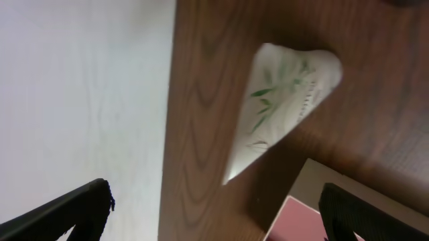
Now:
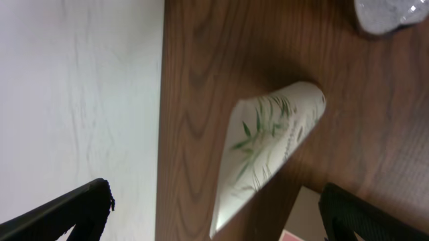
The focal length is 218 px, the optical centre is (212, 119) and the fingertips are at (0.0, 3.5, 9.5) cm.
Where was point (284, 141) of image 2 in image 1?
[301, 99]
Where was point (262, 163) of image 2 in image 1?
[278, 119]
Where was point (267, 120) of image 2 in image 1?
[288, 73]
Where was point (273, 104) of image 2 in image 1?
[295, 57]
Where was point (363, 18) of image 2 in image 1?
out of view
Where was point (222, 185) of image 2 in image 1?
[239, 135]
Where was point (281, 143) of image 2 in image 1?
[298, 101]
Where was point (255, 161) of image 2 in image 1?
[272, 115]
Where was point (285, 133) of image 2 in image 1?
[304, 91]
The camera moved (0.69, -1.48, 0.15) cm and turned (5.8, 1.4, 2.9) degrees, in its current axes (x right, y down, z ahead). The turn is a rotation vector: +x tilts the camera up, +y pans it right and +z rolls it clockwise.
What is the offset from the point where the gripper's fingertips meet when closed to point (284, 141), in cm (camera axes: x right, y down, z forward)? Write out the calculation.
Same point in image 1: (301, 99)
Lens distortion: small
With the camera's turn undone = (301, 99) rotated by (-5.8, -1.4, -2.9) degrees = (294, 117)
Parallax in y = 117 - 141 = -24 px
Pixels from centre = 117 - 119 = -2 px
Depth = (focal length * move down - pixels from centre * move ahead) / parallax = (218 * (-1.48) - (-2) * 0.15) / (-24) = (-322.64 - (-0.3)) / (-24) = -322.34 / (-24) = 13.4 cm
Right of the camera = (x - centre x) * depth / focal length = (284 - 212) * 13.4 / 218 = 4.4 cm
Down from the camera = (y - centre y) * depth / focal length = (141 - 119) * 13.4 / 218 = 1.4 cm
From the fingertips = (right, down, depth) - fingertips = (4.4, 1.4, 13.4) - (0.0, 3.5, 9.5) = (4.4, -2.1, 3.9) cm
Between the fingers? no
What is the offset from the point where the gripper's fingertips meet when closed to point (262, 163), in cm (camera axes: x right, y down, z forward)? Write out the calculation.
Same point in image 1: (278, 119)
Lens distortion: small
With the camera's turn undone = (278, 119) rotated by (-5.8, -1.4, -2.9) degrees = (273, 138)
Parallax in y = 138 - 163 = -25 px
Pixels from centre = 138 - 119 = 19 px
Depth = (focal length * move down - pixels from centre * move ahead) / parallax = (218 * (-1.48) - 19 * 0.15) / (-25) = (-322.64 - 2.85) / (-25) = -325.49 / (-25) = 13.0 cm
Right of the camera = (x - centre x) * depth / focal length = (262 - 212) * 13.0 / 218 = 3.0 cm
Down from the camera = (y - centre y) * depth / focal length = (163 - 119) * 13.0 / 218 = 2.6 cm
From the fingertips = (right, down, depth) - fingertips = (3.0, 2.6, 13.0) - (0.0, 3.5, 9.5) = (3.0, -0.9, 3.5) cm
Between the fingers? no
